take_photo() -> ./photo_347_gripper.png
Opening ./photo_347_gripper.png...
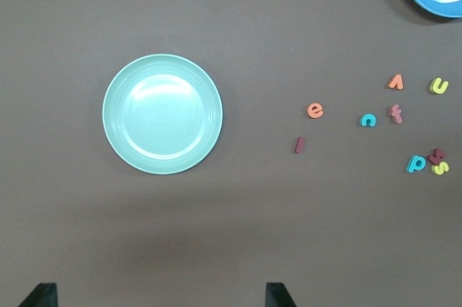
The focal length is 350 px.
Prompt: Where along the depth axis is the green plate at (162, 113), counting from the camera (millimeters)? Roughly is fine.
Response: ~599 millimetres

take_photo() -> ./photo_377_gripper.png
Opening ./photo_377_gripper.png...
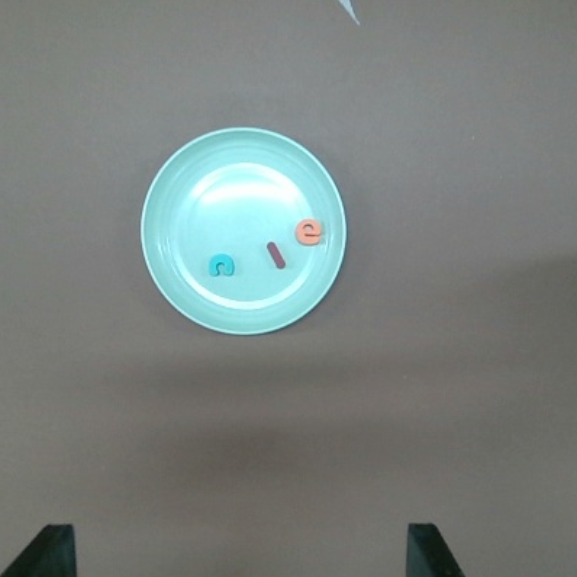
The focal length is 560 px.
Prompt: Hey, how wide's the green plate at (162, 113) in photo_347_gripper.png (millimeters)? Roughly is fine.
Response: ~199 millimetres

